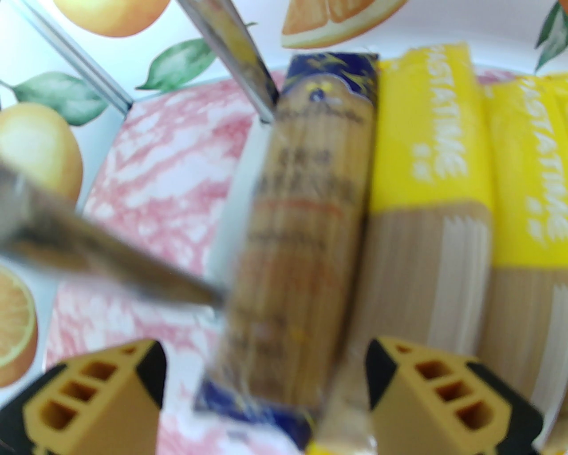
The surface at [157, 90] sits 20.2 inches from the camera.
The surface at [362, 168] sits 6.5 inches from the camera.
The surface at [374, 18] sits 11.0 inches from the camera.
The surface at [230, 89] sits 15.7 inches from the camera.
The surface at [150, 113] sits 18.4 inches from the camera.
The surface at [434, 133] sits 5.4 inches from the camera.
